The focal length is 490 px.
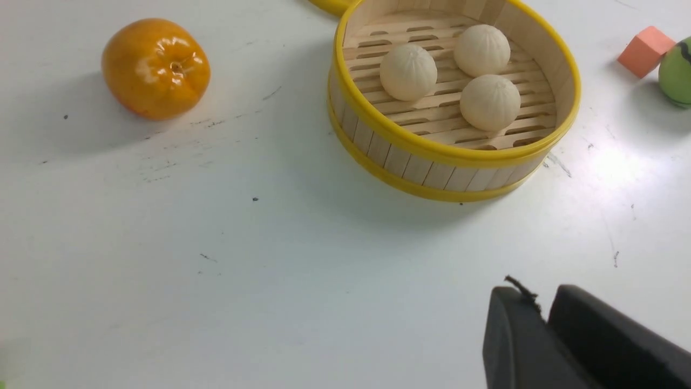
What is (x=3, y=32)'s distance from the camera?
45.0cm

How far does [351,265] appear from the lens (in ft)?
1.24

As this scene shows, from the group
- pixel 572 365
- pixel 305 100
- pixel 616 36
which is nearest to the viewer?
pixel 572 365

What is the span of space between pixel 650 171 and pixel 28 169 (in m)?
0.56

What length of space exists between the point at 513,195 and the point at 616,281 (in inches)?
4.22

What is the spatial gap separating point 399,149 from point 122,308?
229 millimetres

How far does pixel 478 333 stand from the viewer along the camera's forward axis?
363mm

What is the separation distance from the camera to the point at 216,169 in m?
0.41

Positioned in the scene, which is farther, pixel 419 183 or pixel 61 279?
pixel 419 183

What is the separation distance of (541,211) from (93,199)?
37.1 centimetres

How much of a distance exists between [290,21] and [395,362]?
0.36m

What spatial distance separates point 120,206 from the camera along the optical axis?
14.87 inches

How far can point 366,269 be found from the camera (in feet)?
1.24

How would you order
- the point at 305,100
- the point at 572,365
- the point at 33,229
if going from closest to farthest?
the point at 572,365
the point at 33,229
the point at 305,100

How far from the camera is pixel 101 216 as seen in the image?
37.1 cm

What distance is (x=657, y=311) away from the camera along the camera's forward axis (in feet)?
1.29

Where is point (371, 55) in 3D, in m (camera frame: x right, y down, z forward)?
(0.022, -0.136, 0.458)

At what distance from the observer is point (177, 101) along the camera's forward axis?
0.39 meters

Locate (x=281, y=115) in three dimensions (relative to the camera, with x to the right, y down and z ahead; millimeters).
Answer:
(-61, -78, 448)

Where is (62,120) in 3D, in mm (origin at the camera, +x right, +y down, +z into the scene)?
(-239, -67, 410)

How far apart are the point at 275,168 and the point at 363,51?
5.55 inches

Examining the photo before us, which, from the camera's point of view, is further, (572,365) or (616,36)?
(616,36)

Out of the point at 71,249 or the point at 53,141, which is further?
the point at 53,141
